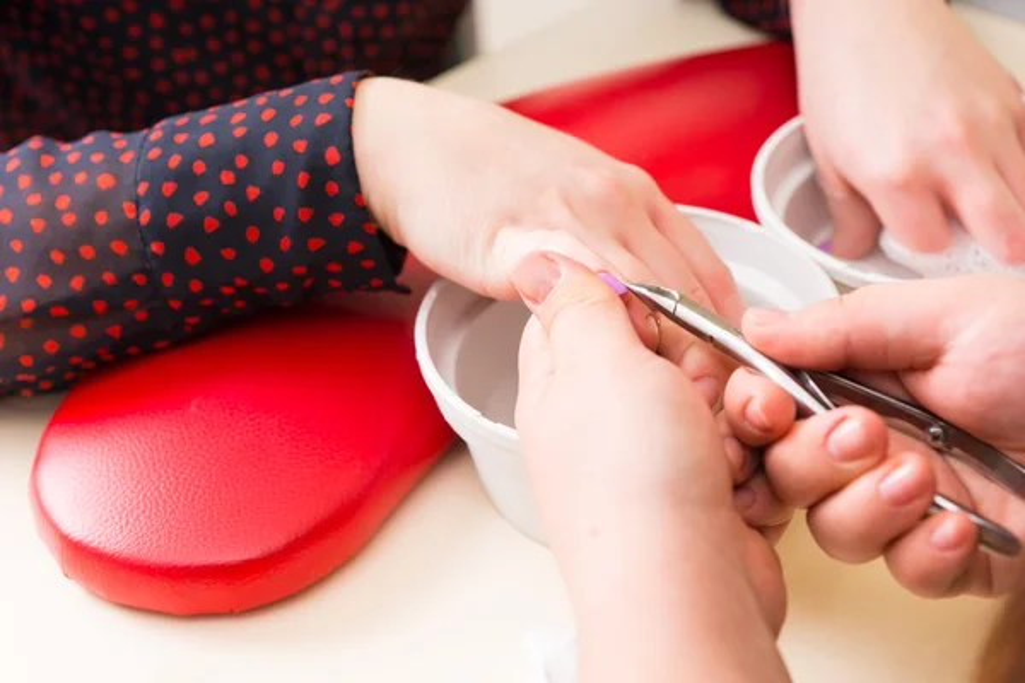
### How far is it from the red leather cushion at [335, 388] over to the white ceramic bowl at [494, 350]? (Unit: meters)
0.059 m.

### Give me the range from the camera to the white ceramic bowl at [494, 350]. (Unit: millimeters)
550 mm.

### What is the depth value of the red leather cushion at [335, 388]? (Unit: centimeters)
53.1 cm.

